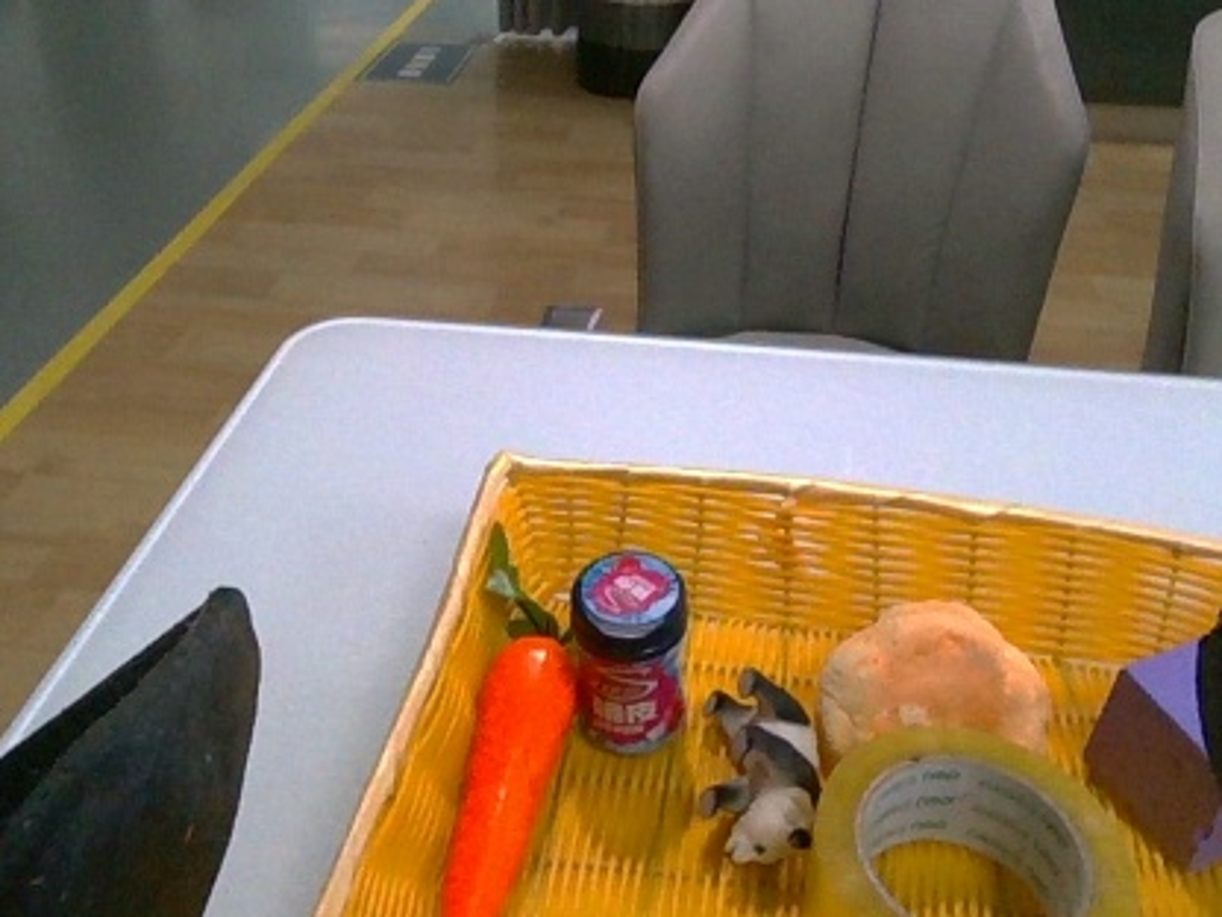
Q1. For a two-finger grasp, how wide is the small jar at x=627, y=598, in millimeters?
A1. Probably around 40 millimeters.

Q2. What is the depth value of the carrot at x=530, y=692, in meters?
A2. Looks like 0.478 meters.

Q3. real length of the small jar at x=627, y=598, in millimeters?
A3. Approximately 87 millimeters.

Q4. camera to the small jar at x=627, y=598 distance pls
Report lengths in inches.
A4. Maybe 18.1 inches.

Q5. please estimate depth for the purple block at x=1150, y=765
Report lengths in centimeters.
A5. The camera is 45.6 centimeters from the purple block at x=1150, y=765.

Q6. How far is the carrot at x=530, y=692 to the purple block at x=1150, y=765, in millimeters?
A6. Best guess: 246 millimeters.

